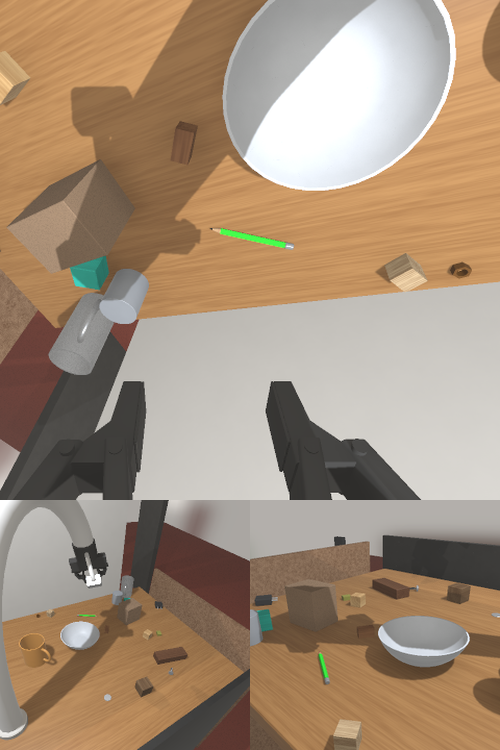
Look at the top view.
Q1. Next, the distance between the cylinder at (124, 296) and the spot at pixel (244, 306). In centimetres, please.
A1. It comes to 18.0 cm.

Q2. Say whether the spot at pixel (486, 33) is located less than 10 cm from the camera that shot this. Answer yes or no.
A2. No

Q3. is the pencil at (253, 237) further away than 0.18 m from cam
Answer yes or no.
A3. Yes

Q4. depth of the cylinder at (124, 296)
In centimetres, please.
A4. That's 44.7 cm.

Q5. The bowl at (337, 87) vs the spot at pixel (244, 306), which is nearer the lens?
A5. The bowl at (337, 87) is nearer the lens.

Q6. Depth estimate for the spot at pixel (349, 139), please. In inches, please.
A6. 13.4 in, roughly.

